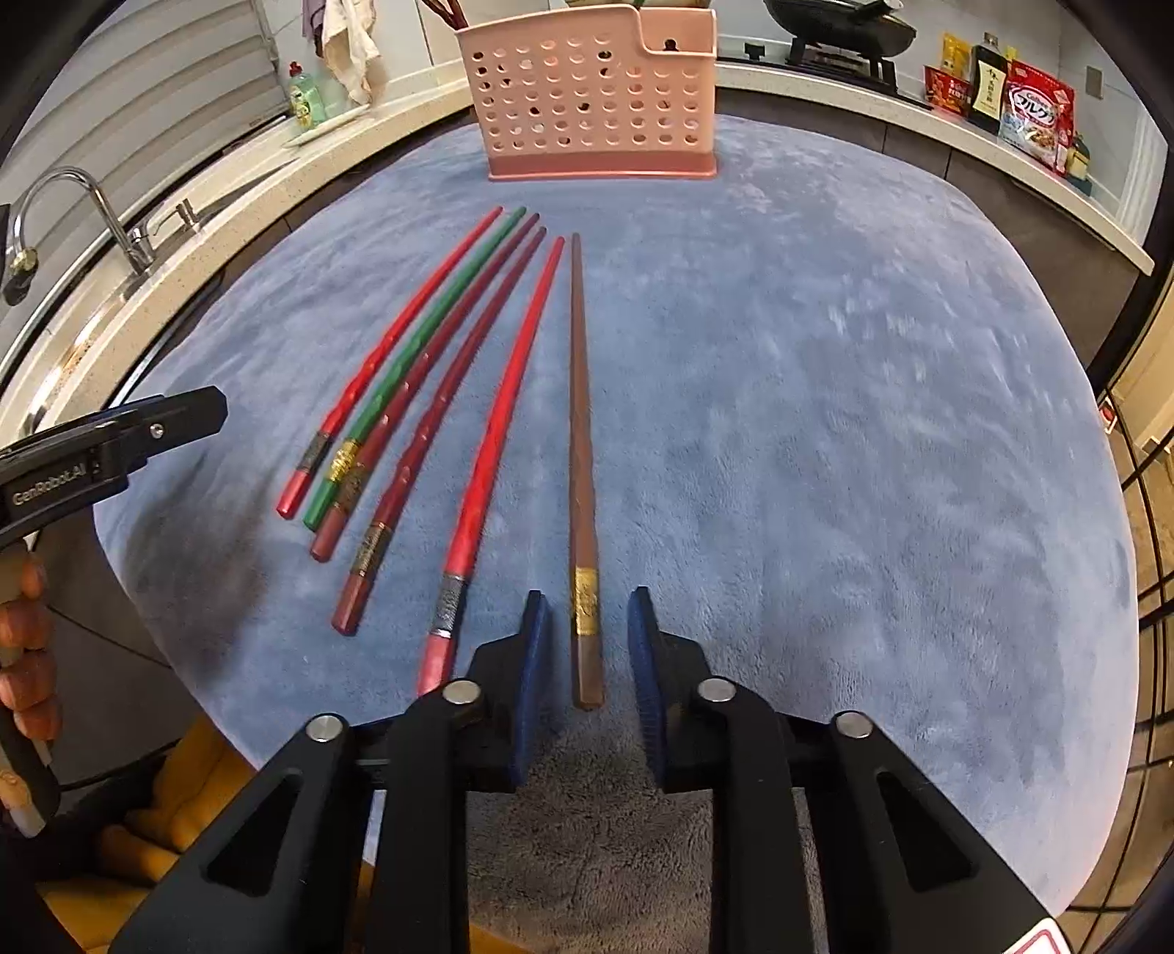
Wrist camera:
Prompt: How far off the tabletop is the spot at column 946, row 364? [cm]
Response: 0.0

